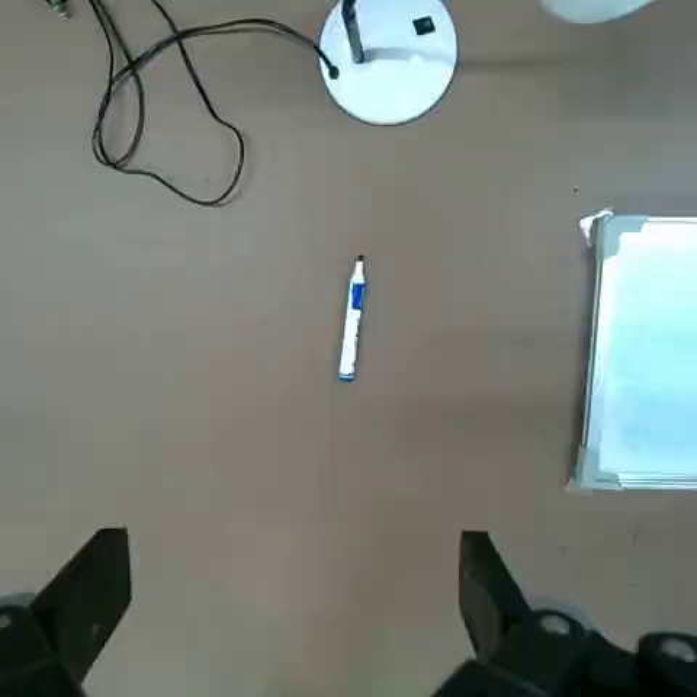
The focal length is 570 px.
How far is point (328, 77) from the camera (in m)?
0.578
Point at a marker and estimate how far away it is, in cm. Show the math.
Location: (356, 289)
Endpoints: (345, 381), (361, 256)
Apparent span = sqrt((361 - 345)**2 + (381 - 256)**2) = 126 px
Actual span ~ 13.8 cm
Distance from the camera = focal length * actual span / apparent span = 570 * 13.8 / 126 = 62.4 cm
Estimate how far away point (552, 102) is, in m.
0.582
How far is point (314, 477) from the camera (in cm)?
64.7
